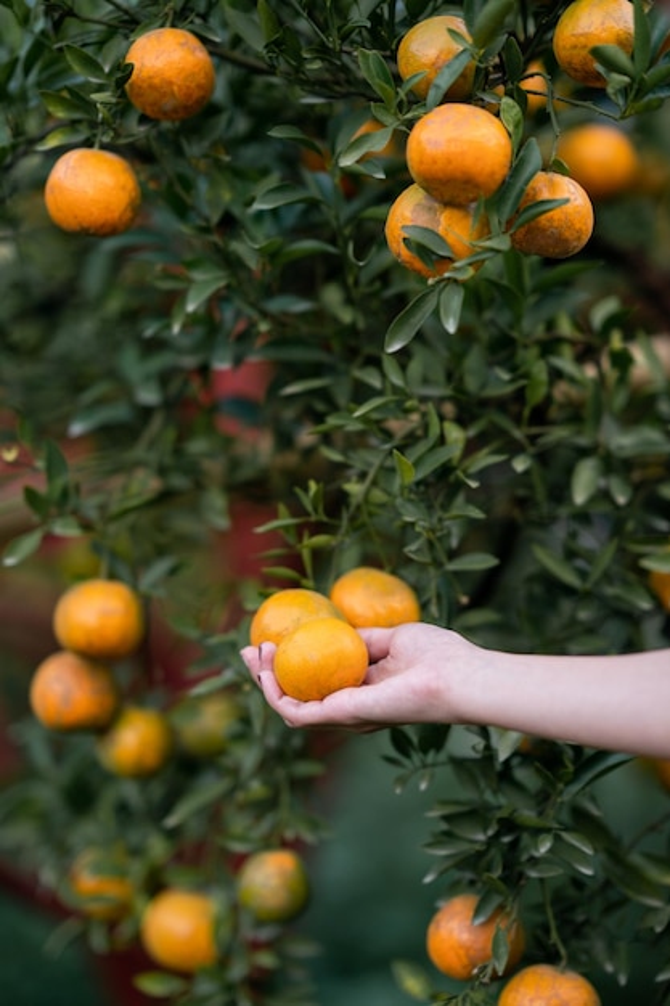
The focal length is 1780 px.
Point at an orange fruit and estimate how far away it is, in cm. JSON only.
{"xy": [548, 989], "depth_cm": 115.6}
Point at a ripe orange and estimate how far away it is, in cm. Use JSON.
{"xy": [458, 153], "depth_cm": 103.2}
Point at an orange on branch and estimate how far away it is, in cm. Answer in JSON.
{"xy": [436, 220], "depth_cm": 108.4}
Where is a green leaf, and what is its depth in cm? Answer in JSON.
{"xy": [410, 320], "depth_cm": 111.8}
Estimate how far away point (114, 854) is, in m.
1.588
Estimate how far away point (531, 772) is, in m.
1.283
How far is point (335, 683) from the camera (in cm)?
111.1
